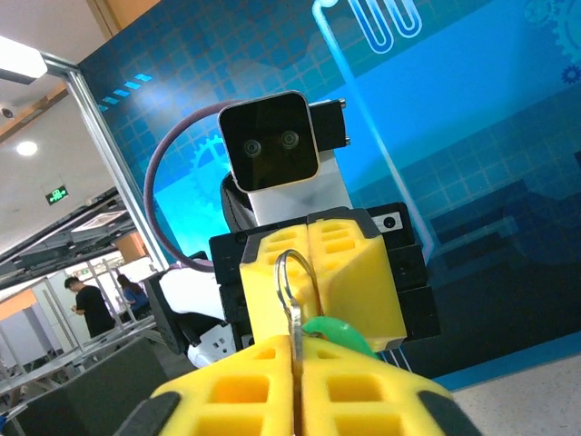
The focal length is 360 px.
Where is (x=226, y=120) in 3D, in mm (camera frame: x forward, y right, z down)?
(161, -30, -46)

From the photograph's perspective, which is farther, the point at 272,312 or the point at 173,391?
the point at 272,312

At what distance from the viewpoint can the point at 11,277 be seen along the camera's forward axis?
4206mm

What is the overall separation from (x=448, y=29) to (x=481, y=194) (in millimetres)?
301

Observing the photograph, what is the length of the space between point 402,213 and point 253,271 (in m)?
0.10

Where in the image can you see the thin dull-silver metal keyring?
[284,272]

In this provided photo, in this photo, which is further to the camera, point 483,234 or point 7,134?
point 7,134

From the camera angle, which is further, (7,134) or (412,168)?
(7,134)

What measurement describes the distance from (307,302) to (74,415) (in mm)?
2856

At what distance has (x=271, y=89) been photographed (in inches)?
27.72

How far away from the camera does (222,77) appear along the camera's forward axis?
0.72m

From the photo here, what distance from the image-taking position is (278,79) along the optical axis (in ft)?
2.29

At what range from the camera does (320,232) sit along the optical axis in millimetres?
137

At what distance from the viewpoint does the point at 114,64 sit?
2.532 feet

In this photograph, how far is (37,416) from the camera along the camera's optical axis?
2.21 m

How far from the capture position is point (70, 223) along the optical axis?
397.0cm

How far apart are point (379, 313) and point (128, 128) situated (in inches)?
32.32

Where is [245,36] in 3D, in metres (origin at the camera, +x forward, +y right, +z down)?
(0.701, -0.092, -0.366)
